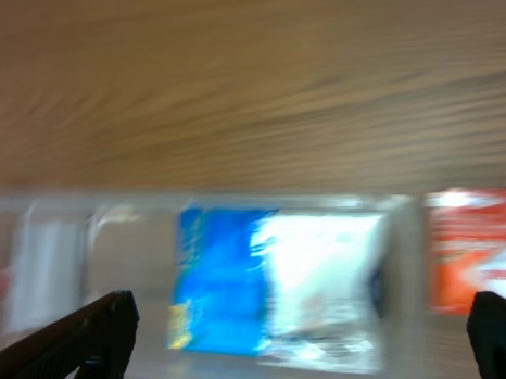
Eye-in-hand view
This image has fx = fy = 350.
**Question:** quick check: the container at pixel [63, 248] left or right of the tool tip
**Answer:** left

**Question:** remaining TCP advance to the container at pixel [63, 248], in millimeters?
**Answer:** 204 millimeters

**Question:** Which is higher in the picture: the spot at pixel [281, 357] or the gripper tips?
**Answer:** the gripper tips

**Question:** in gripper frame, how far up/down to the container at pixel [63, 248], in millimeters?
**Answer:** down by 125 millimeters

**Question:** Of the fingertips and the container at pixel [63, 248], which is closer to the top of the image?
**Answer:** the container at pixel [63, 248]

